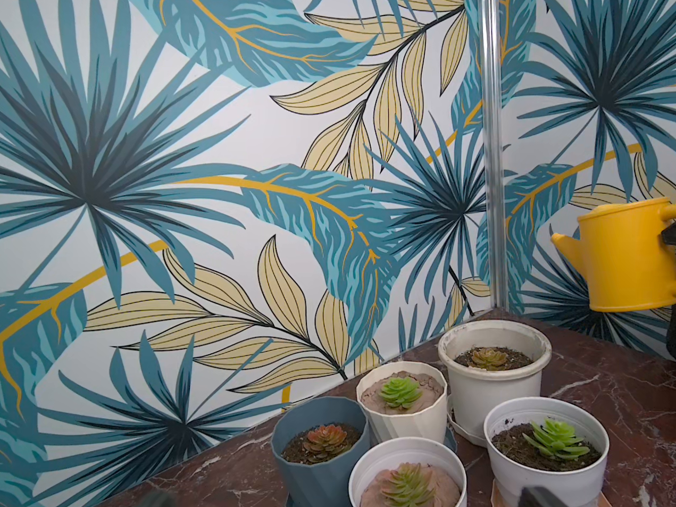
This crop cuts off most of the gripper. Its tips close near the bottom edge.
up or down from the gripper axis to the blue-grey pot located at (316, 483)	down
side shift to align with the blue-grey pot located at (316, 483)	left 3.6 centimeters
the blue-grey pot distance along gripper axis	23.5 centimeters
